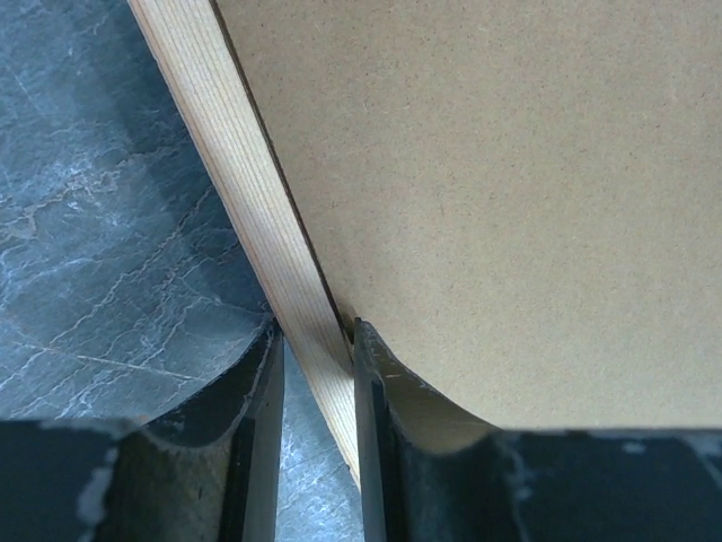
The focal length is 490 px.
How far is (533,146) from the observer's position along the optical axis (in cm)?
15.5

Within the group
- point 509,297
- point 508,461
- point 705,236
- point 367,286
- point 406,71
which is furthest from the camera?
point 705,236

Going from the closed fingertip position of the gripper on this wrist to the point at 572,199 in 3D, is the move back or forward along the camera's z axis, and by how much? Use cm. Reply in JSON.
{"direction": "forward", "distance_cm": 1.9}

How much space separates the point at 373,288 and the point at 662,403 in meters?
0.16

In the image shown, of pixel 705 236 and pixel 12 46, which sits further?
pixel 705 236

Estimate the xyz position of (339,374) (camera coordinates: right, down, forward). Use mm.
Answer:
(-5, 21, 101)

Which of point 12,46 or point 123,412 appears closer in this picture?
point 12,46

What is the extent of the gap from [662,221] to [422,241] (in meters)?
0.10

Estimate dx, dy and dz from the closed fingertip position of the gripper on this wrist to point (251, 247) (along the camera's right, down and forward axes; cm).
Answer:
(-1.6, -2.5, -2.2)

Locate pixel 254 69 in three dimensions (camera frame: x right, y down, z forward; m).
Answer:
(-0.027, -0.050, 0.120)

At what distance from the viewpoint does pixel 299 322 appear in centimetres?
13.7

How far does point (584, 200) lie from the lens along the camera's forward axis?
17.0cm

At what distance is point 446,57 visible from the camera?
135 millimetres

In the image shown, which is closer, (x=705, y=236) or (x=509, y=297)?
(x=509, y=297)

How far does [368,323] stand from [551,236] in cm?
7.1

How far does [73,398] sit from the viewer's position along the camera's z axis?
13.8cm

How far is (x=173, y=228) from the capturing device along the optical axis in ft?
0.43

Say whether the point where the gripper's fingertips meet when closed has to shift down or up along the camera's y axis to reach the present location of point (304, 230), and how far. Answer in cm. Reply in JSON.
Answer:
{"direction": "up", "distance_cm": 3.0}

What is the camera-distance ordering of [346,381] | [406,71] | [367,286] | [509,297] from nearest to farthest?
[346,381] < [406,71] < [367,286] < [509,297]

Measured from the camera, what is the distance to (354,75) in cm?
12.9

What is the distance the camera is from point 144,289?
0.13m

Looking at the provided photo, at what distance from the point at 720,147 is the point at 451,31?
11.5 centimetres

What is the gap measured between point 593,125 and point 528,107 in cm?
2.6

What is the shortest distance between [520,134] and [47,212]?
135 mm

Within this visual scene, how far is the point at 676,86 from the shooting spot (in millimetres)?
165

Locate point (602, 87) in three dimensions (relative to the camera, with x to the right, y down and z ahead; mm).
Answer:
(74, -57, 155)

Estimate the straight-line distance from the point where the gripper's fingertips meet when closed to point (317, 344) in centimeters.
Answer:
2.7
